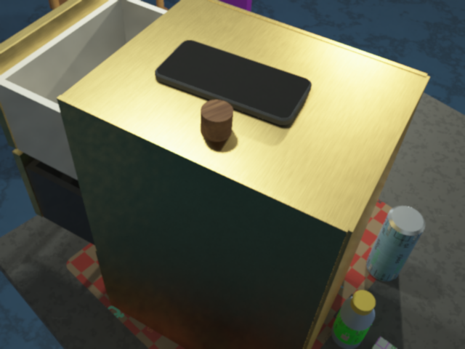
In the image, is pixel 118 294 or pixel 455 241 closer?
pixel 118 294

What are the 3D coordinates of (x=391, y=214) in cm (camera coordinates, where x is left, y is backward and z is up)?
(-22.7, -73.7, -5.8)

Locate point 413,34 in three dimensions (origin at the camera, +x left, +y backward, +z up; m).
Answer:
(-0.979, -2.799, 0.758)

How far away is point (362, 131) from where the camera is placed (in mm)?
462

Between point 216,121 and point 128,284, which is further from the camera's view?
point 128,284

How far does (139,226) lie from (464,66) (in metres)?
2.515

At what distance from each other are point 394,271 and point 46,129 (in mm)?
546

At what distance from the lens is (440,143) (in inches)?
40.75

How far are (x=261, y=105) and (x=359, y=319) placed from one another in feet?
1.191

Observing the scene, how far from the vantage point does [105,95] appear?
0.475 m

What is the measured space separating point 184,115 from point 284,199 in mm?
125

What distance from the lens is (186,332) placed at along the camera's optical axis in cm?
68.6

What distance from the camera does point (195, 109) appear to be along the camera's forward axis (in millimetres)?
469

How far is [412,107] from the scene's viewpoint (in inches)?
19.21

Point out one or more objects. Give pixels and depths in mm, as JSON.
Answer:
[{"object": "can", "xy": [395, 243], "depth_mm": 740}, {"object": "bottle", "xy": [354, 320], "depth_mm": 686}]

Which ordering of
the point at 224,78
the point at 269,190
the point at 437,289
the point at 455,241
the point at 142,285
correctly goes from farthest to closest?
the point at 455,241 → the point at 437,289 → the point at 142,285 → the point at 224,78 → the point at 269,190

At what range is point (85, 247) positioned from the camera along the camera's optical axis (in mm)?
829

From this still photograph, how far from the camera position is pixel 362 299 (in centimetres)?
67.9
